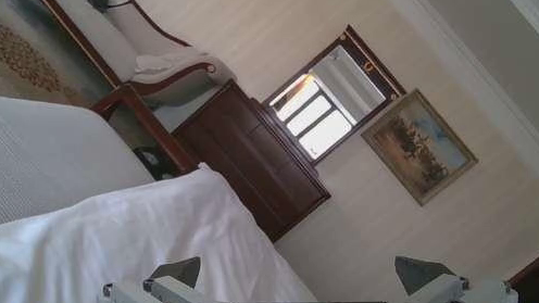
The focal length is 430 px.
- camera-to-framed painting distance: 3.65 m.
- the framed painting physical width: 0.82 m.
